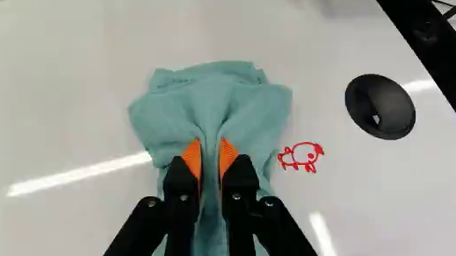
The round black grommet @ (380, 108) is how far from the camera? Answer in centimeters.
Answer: 26.3 cm.
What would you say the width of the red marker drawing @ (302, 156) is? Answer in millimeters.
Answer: 44 mm.
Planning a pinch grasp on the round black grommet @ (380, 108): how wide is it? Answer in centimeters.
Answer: 9.1 cm.
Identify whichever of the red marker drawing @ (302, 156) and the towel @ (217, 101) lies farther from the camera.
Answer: The red marker drawing.
